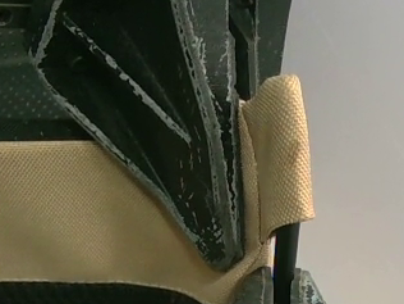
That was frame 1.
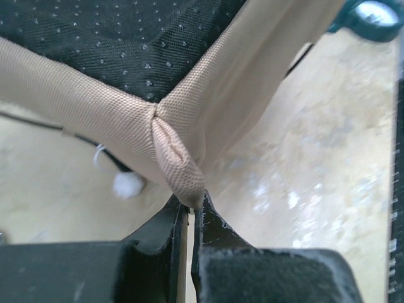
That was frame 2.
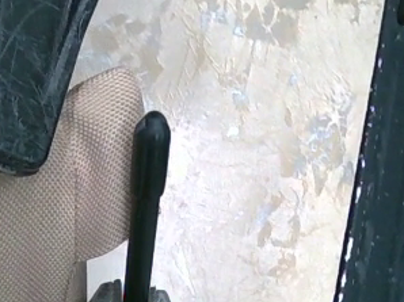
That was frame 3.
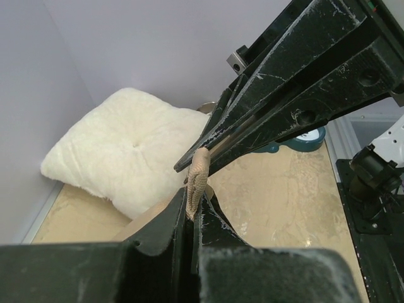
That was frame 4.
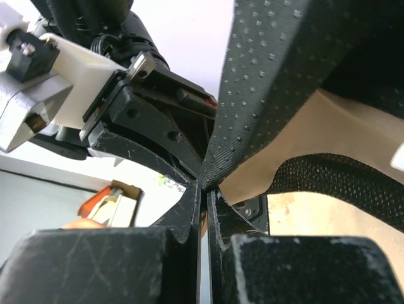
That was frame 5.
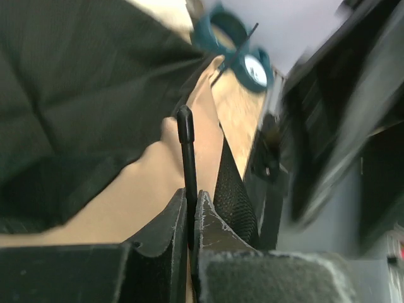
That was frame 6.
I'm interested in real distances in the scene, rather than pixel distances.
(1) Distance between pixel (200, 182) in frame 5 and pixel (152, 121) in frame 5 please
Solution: 57 millimetres
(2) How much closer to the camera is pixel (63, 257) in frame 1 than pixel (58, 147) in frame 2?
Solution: 237 millimetres
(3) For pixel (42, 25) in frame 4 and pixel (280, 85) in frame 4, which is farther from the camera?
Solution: pixel (42, 25) in frame 4
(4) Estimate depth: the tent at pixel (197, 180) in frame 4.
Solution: 102 millimetres
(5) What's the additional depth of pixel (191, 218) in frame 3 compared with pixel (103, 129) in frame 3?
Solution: 233 millimetres
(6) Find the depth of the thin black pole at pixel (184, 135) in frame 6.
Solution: 114 millimetres
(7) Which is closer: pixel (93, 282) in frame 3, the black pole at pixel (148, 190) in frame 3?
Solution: the black pole at pixel (148, 190) in frame 3
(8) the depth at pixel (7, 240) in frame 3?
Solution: 104 millimetres
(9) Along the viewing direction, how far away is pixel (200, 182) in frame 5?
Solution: 133 millimetres
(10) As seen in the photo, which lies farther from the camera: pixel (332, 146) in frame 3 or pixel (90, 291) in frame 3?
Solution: pixel (332, 146) in frame 3
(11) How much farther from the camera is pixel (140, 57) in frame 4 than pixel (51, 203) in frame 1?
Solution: 540 millimetres
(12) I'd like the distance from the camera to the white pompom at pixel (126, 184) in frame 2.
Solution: 375 millimetres
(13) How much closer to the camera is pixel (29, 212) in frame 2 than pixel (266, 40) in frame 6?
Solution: 374 millimetres
